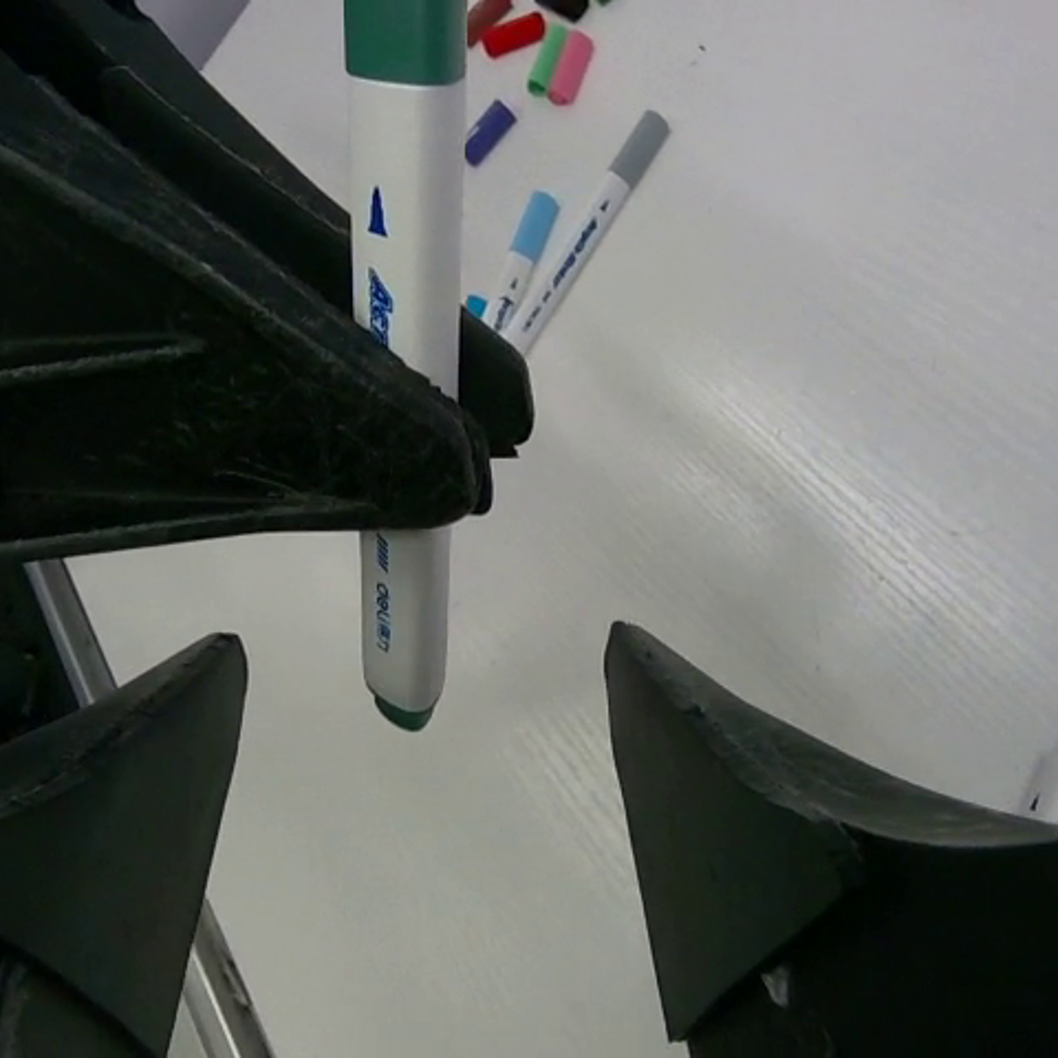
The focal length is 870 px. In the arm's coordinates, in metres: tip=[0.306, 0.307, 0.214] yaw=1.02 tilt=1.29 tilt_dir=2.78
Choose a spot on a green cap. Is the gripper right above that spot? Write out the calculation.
Green cap: pixel (402, 42)
Spot straight below the gripper: (728, 750)
Gap right in the picture ≈ 0.046 m, ignoring height (the point only appears left of the landing spot because of the viewpoint)
Gap up in the picture ≈ 0.040 m
Picture right, in the arm's axes = (cos(yaw), sin(yaw)) = (cos(1.02), sin(1.02)) = (0.523, 0.852)
Picture up, in the arm's axes = (-sin(yaw), cos(yaw)) = (-0.852, 0.523)
Move = gap right × picture right + gap up × picture up = 0.046 × (0.523, 0.852) + 0.040 × (-0.852, 0.523) = (-0.010, 0.060) m
Goal = tip + move = (0.306, 0.307) + (-0.010, 0.060) = (0.296, 0.367) m
Length of the move = √((-0.010)² + 0.060²) = 0.061 m
Lined up (within 0.02 m)? 0.061 ≥ 0.02, so no
